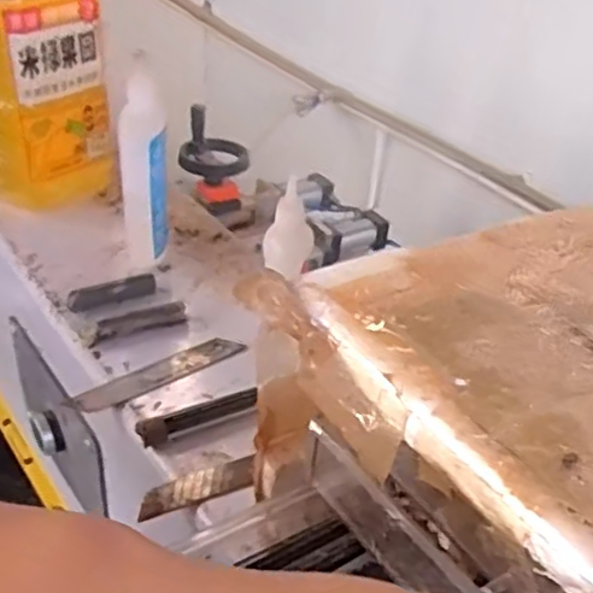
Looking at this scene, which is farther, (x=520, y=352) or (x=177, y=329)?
(x=177, y=329)

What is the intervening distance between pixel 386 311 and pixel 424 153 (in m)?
1.860

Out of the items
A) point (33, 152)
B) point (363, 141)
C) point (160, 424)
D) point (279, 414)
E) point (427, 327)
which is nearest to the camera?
point (427, 327)

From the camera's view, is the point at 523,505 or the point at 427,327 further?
the point at 427,327

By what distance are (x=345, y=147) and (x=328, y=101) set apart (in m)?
0.131

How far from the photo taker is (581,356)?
22.9 centimetres

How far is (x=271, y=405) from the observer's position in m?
0.296

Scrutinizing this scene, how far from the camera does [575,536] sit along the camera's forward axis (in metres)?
0.170

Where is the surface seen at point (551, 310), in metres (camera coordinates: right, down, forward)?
(0.084, 0.005, 0.248)

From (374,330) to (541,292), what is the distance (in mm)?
65

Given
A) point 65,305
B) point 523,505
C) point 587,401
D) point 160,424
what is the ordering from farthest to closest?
point 65,305, point 160,424, point 587,401, point 523,505

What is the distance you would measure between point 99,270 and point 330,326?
0.291 m

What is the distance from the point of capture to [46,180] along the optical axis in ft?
1.790

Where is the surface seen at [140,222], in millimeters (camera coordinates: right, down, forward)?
(-96, -44, 488)

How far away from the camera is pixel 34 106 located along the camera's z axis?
51.1 centimetres

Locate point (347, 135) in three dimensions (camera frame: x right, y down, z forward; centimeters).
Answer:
(14.9, -44.8, 223.1)

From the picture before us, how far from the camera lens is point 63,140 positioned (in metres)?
0.538

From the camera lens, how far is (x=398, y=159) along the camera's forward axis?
6.732 ft

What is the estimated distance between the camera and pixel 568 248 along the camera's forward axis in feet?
0.927

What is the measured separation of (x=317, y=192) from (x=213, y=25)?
1352 mm

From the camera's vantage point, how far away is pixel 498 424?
198 mm

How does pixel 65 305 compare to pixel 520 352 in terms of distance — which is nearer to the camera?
pixel 520 352

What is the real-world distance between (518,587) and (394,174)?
1.934 m
